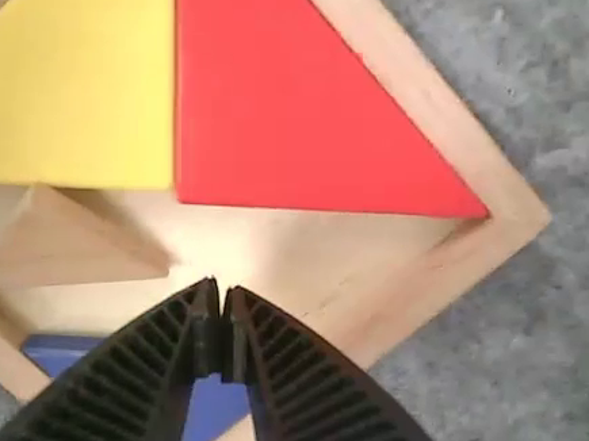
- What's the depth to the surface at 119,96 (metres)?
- Its depth is about 0.129 metres.
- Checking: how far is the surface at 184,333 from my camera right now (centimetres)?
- About 10.9 centimetres from the camera.
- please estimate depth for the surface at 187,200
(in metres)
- 0.135 metres from the camera.
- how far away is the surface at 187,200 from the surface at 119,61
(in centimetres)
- Straight line: 3.3 centimetres.
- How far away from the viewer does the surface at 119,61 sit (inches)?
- Roughly 5.0 inches.
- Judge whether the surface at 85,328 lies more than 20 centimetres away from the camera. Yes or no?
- no
